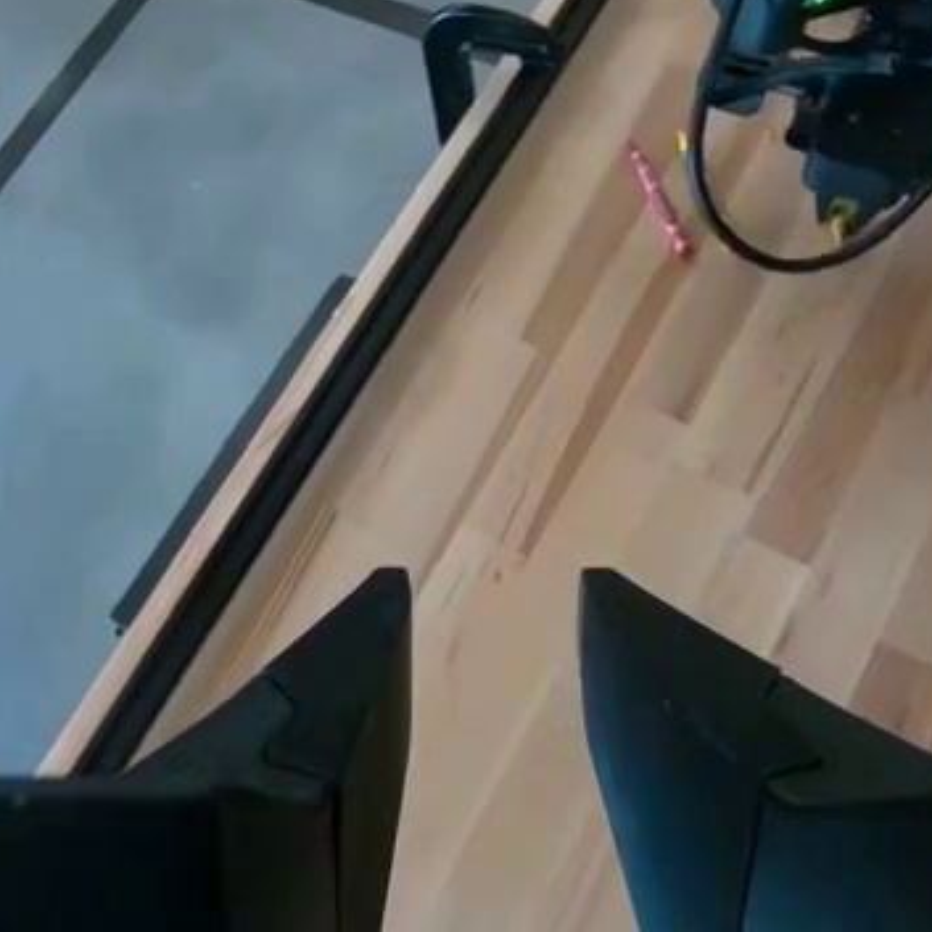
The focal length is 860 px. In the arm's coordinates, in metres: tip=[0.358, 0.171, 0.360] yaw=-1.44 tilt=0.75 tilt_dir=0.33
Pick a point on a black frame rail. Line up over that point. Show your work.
Black frame rail: pixel (341, 378)
Spot straight below the gripper: (576, 762)
Offset right in the image ≈ -0.128 m
Offset up in the image ≈ 0.224 m
Image right, in the arm's axes = (cos(yaw), sin(yaw)) = (cos(-1.44), sin(-1.44)) = (0.130, -0.991)
Image up, in the arm's axes = (-sin(yaw), cos(yaw)) = (0.991, 0.130)
Move = offset right * image right + offset up * image up = -0.128 * (0.130, -0.991) + 0.224 * (0.991, 0.130) = (0.205, 0.156) m
New position = tip + move = (0.358, 0.171) + (0.205, 0.156) = (0.563, 0.327) m
Length of the move = sqrt(0.205^2 + 0.156^2) = 0.258 m
Lined up before the move (within 0.02 m)? 0.258 >= 0.02, so no
